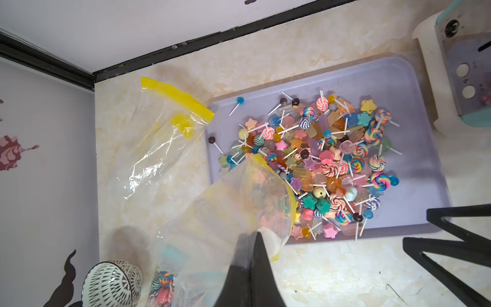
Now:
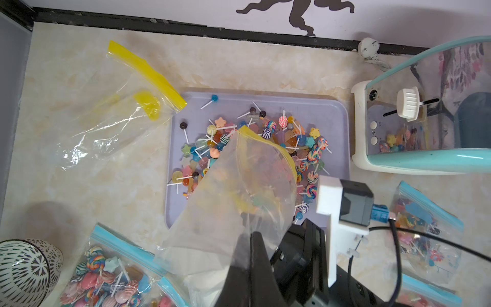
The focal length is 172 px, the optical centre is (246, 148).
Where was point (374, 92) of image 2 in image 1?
[453, 23]
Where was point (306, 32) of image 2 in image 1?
out of view
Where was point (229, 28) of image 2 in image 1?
[242, 24]
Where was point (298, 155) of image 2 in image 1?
[351, 138]
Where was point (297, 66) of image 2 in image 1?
[327, 34]
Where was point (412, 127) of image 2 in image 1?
out of view
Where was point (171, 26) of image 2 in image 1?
[190, 45]
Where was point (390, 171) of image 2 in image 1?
out of view
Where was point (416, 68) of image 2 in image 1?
out of view
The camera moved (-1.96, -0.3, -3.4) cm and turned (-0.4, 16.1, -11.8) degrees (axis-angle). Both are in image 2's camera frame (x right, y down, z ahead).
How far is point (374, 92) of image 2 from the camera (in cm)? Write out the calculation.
In image 1: (453, 23)
Lens distortion: small, but non-square pixels can throw off triangulation
Depth ≈ 33.6 cm
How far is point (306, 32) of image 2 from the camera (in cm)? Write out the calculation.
In image 1: out of view, so can't triangulate
Depth ≈ 40.3 cm
